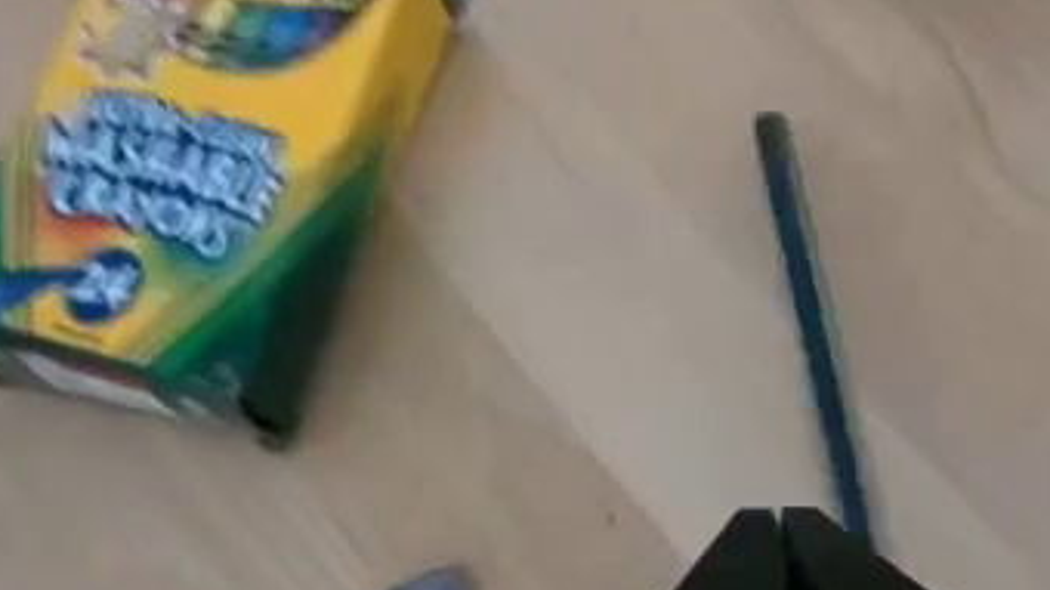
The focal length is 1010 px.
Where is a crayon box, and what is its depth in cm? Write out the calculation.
Position in the image: (159, 236)
Edges: (38, 94), (362, 224)
Span in the image = sqrt((362 - 38)^2 + (224 - 94)^2) = 349 px
Real span ≈ 7.2 cm
Depth = focal length * real span / span in the image = 1010 * 7.2 / 349 = 20.8 cm
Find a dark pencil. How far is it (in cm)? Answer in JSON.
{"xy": [770, 125], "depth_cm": 21.0}
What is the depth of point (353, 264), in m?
0.21
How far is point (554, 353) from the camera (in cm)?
20.0
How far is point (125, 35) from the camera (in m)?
0.20
